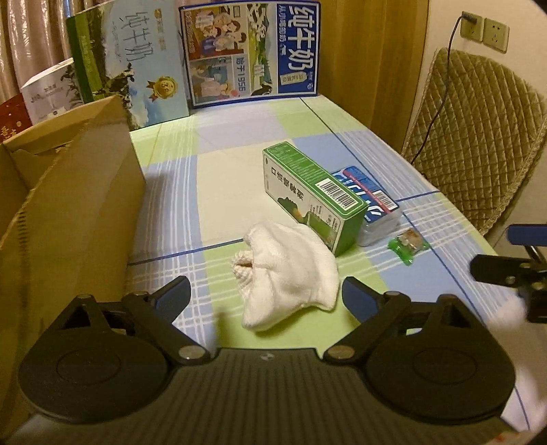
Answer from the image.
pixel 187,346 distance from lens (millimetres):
62
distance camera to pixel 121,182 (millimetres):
227
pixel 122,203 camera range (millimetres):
227
